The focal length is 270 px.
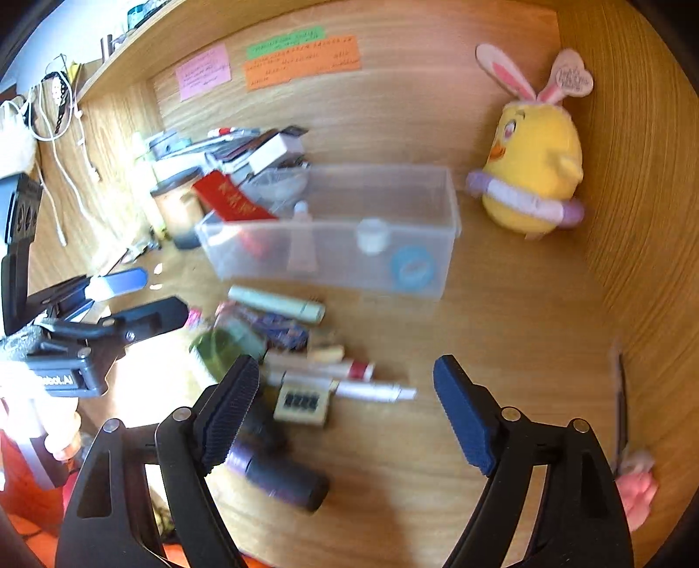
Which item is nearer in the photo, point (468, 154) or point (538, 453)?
point (538, 453)

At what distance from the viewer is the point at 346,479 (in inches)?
5.32

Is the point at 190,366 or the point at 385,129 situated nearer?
the point at 190,366

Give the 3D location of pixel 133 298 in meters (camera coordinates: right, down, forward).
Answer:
(-0.310, 0.012, 0.308)

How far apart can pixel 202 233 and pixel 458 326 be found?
26.5cm

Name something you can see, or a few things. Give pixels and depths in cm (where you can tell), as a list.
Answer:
- clear plastic bin (332, 262)
- dark purple cylinder (280, 476): 11.8 cm
- combination lock (302, 404): 16.2 cm

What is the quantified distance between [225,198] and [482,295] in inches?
11.70

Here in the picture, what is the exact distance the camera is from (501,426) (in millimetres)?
63

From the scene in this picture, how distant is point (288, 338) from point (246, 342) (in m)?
0.035

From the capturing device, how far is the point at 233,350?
0.575 ft

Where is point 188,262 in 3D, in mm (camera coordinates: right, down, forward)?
(-230, -41, 350)

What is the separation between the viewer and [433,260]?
0.208 metres

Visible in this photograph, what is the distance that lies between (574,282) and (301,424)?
30.6 centimetres

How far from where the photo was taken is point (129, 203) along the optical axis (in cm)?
41.1

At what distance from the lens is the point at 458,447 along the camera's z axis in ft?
0.456

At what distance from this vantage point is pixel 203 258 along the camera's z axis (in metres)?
0.351

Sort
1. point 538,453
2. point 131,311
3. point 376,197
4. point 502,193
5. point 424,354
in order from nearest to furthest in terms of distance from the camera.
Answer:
point 538,453, point 131,311, point 424,354, point 502,193, point 376,197

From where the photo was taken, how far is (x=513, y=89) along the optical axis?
0.233 m
